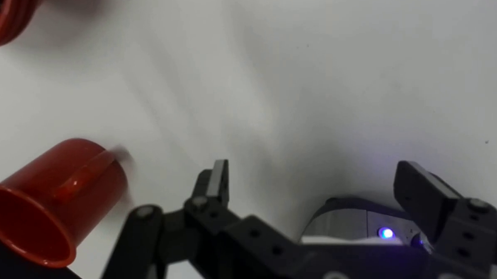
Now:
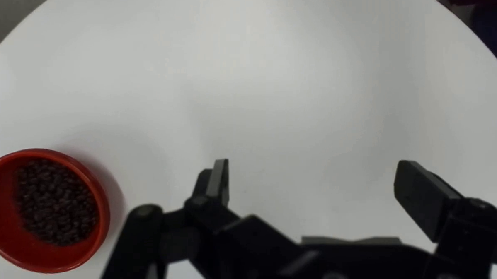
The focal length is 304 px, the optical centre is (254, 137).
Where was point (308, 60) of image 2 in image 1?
out of view
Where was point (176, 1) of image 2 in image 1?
out of view
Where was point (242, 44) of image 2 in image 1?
out of view
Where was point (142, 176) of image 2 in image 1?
out of view
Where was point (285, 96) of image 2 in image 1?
out of view
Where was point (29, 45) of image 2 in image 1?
out of view
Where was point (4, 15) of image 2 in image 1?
out of view
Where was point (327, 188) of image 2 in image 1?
out of view
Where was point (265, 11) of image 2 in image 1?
out of view
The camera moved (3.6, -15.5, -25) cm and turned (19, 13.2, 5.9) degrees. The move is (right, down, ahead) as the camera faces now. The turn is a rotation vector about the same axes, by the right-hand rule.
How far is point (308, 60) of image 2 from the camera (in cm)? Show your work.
In image 1: out of view, so can't triangulate
Estimated depth ≈ 39.6 cm
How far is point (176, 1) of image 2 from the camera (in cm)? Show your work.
In image 1: out of view, so can't triangulate
Estimated depth ≈ 38.9 cm
